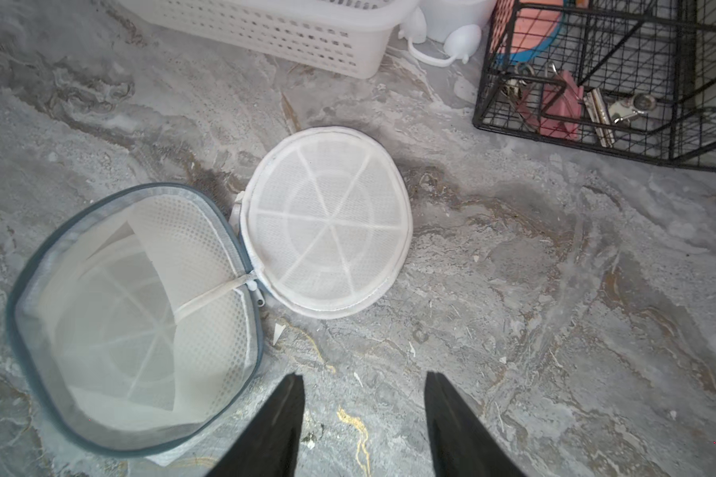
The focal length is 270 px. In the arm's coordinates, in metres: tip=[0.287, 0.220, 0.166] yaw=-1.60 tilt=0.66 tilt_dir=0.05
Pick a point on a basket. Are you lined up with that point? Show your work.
Basket: at (332, 35)
Going straight down, the gripper lands at: (377, 329)
Offset right in the image ≈ -0.036 m
Offset up in the image ≈ 0.224 m
Image right, in the arm's axes = (cos(yaw), sin(yaw)) = (cos(-1.60), sin(-1.60)) = (-0.029, -1.000)
Image up, in the arm's axes = (-sin(yaw), cos(yaw)) = (1.000, -0.029)
Move = offset right * image right + offset up * image up = -0.036 * (-0.029, -1.000) + 0.224 * (1.000, -0.029) = (0.225, 0.030) m
New position = tip + move = (0.287, 0.220) + (0.225, 0.030) = (0.512, 0.250) m
Distance to move = sqrt(0.225^2 + 0.030^2) = 0.227 m
Lined up (within 0.02 m)? 0.227 >= 0.02, so no
